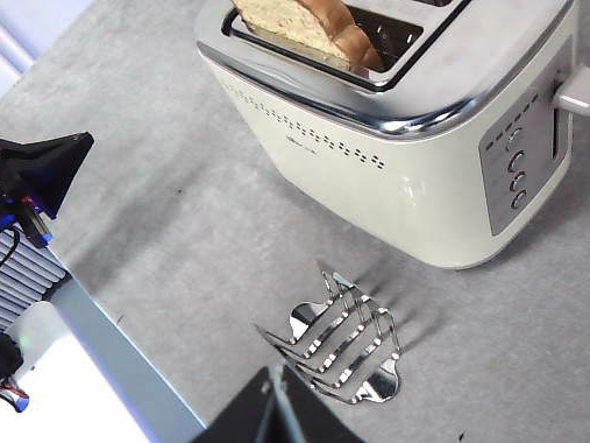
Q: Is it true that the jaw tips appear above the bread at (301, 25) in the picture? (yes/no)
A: No.
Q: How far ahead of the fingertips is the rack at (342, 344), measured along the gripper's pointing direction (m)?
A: 0.275 m.
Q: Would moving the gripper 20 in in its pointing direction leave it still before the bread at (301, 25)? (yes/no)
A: No.
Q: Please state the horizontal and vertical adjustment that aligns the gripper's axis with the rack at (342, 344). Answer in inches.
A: 2.1 in to the right and 5.2 in down.
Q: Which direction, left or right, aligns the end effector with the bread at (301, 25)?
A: Right.
